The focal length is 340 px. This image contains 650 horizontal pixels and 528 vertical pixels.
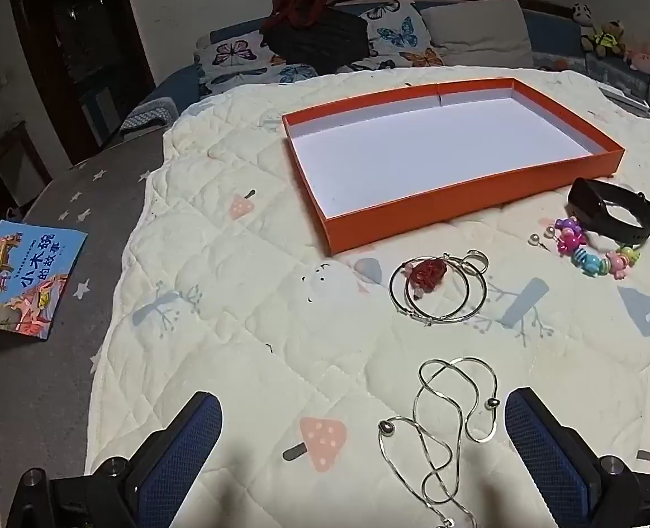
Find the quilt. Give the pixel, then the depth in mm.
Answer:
(250,261), 238 mm

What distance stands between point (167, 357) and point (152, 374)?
15mm

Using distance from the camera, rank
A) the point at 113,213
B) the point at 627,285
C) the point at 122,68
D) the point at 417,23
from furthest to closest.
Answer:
the point at 122,68 → the point at 417,23 → the point at 113,213 → the point at 627,285

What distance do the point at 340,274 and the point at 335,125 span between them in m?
0.208

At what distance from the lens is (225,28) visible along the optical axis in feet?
4.811

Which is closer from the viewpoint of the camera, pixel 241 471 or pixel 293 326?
pixel 241 471

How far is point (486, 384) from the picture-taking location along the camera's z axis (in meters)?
0.148

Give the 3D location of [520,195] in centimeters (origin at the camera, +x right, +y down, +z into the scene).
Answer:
(15.0, -5.6, 23.4)

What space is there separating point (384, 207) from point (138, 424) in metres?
0.199

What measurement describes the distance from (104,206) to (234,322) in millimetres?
298

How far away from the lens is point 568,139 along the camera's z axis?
28.8cm

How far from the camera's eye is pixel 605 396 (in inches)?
4.92

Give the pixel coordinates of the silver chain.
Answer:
(444, 440)

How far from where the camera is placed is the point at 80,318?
0.241m

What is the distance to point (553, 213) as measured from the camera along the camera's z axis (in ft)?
0.726

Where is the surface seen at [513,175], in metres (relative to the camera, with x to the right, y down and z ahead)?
(0.135, -0.067, 0.217)

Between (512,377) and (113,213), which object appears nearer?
(512,377)

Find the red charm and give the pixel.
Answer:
(431,284)

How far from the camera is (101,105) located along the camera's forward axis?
243.9 centimetres

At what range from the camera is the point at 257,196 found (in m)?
0.290
